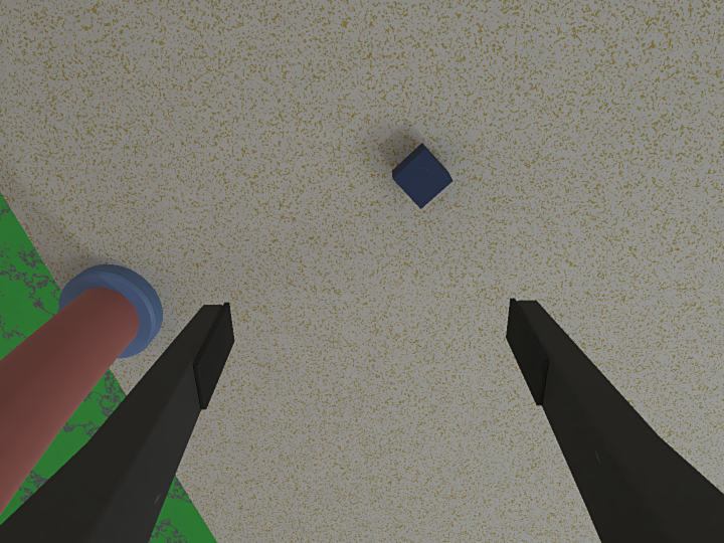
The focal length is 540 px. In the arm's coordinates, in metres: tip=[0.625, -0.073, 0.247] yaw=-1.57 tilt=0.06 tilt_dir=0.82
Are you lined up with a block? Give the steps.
Block: at (421, 176)
Spot straight below the gripper: (383, 133)
Error right in the image ≈ 0.031 m
Error up in the image ≈ -0.028 m
Image right, in the arm's axes = (cos(yaw), sin(yaw)) = (cos(-1.57), sin(-1.57)) = (0.001, -1.000)
Image up, in the arm's axes = (-sin(yaw), cos(yaw)) = (1.000, 0.001)
Move = error right * image right + error up * image up = 0.031 * (0.001, -1.000) + (-0.028) * (1.000, 0.001) = (-0.028, -0.031) m
Target = tip + move = (0.625, -0.073) + (-0.028, -0.031) = (0.597, -0.104) m
Distance to move = sqrt((-0.028)^2 + (-0.031)^2) = 0.042 m
Lined up (within 0.02 m)? 0.042 >= 0.02, so no
